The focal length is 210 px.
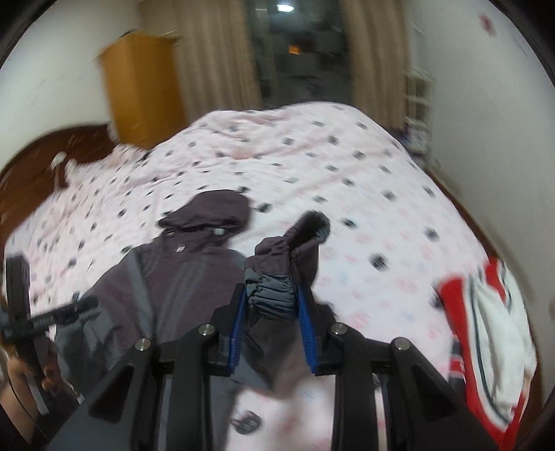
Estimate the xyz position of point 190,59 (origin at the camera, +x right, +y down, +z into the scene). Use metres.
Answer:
(-0.812, -1.740, 1.485)

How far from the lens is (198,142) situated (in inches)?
34.12

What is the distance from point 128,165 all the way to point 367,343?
49.87 inches

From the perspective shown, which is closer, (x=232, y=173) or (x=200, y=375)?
(x=200, y=375)

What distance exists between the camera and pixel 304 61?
1.498m

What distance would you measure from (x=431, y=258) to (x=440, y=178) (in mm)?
1535

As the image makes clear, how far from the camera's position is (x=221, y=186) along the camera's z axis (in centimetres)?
62.9

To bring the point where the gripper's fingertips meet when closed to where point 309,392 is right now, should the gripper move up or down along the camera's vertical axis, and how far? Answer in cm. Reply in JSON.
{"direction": "down", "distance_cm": 13.8}

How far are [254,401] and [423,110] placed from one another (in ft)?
7.043

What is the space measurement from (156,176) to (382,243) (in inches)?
35.96

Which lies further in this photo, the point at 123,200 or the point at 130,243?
the point at 123,200

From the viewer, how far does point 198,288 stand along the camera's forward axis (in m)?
0.312

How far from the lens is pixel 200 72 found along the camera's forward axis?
5.169 ft

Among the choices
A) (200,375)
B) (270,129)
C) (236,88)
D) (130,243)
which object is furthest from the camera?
(236,88)

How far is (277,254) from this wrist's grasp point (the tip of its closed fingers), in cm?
2.5

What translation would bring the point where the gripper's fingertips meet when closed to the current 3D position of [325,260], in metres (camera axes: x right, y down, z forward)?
(0.087, 0.008, 0.216)

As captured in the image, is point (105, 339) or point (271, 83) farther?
point (271, 83)

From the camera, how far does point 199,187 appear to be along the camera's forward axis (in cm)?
66.8

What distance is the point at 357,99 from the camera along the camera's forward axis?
156.4 centimetres

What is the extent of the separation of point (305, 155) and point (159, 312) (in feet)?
2.098

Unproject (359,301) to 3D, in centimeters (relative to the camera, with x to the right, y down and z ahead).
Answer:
(12.3, 9.4, 27.3)

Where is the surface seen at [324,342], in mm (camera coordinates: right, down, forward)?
(20, 41, 72)

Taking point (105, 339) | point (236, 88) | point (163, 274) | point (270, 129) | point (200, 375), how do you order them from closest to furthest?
1. point (200, 375)
2. point (105, 339)
3. point (163, 274)
4. point (270, 129)
5. point (236, 88)

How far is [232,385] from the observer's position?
7.72 inches

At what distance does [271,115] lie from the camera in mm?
811

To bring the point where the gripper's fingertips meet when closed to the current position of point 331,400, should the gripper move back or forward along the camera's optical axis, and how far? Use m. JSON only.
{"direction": "forward", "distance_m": 0.044}

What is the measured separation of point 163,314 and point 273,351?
172 mm
